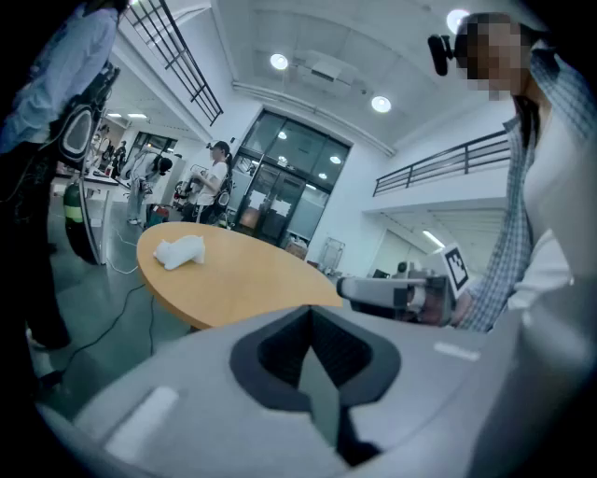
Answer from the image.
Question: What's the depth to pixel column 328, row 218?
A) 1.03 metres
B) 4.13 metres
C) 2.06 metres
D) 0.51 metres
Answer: B)

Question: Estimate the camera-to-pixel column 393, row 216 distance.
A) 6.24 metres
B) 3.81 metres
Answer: B)

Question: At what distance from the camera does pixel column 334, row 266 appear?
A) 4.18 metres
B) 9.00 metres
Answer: A)

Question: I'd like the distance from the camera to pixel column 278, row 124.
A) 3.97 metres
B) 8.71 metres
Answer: A)

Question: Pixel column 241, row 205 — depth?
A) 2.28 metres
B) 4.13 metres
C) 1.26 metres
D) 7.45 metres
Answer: B)

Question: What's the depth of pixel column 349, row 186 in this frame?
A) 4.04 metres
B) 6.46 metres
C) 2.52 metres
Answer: A)

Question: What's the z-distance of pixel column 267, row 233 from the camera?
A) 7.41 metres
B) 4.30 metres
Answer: B)

